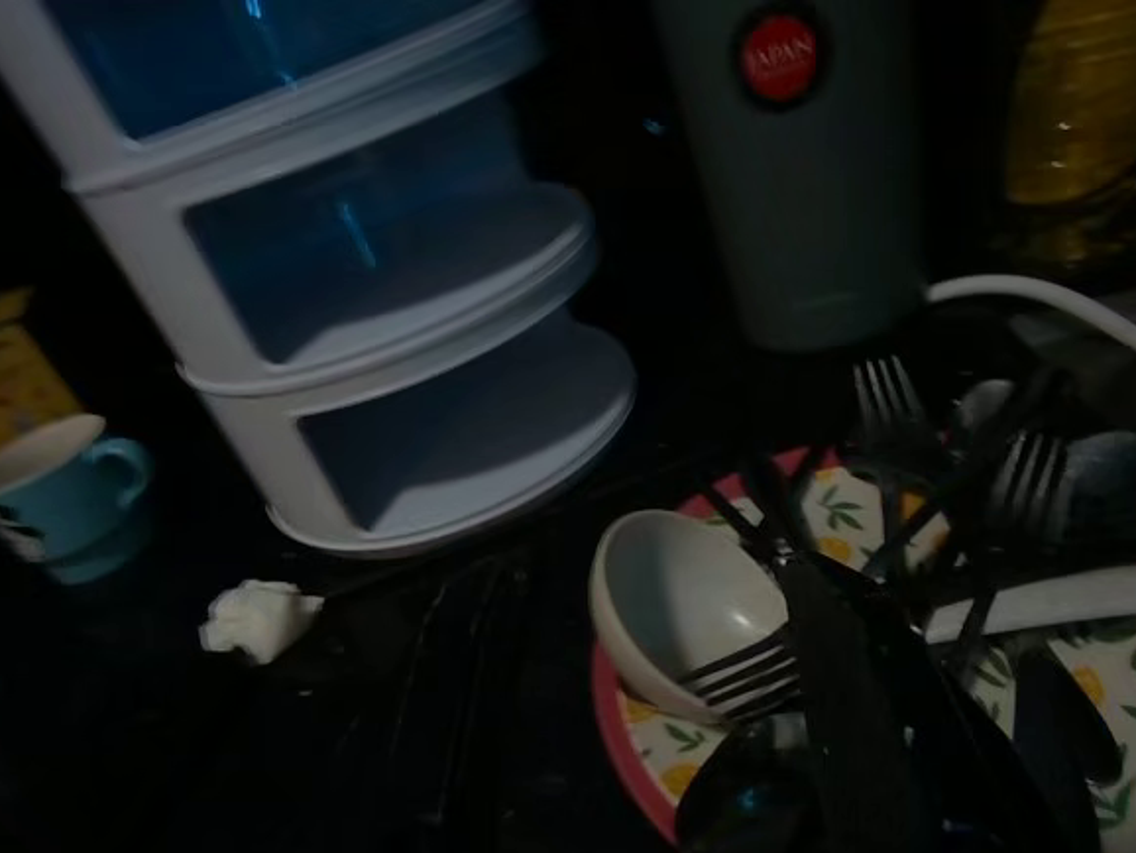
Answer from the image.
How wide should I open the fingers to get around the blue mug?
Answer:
100 mm
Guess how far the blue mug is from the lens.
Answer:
450 mm
